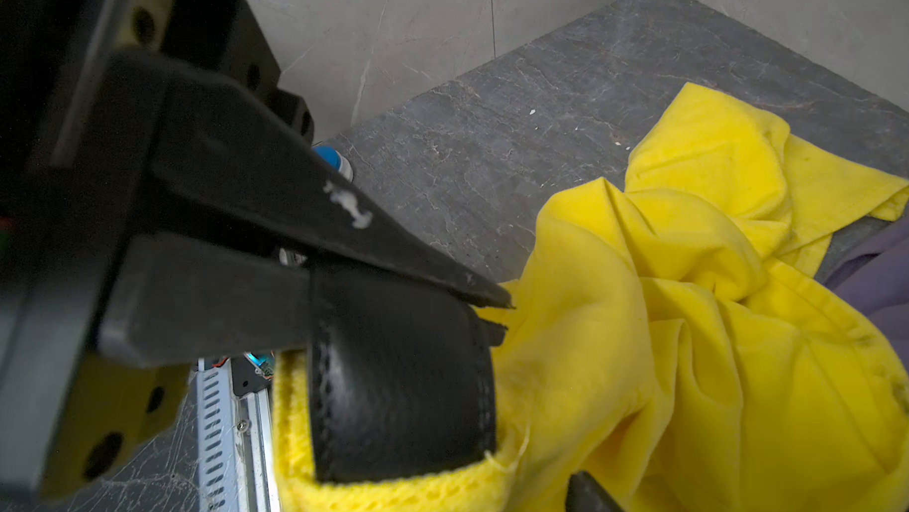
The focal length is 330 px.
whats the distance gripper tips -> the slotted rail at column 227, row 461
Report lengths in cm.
35.1 cm
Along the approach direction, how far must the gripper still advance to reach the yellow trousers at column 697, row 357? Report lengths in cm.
13.1 cm
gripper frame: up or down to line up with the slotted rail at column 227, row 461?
down
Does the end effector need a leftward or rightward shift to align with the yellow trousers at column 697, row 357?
right
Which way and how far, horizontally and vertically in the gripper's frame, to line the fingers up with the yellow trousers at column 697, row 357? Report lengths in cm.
16.6 cm to the right; 5.4 cm down
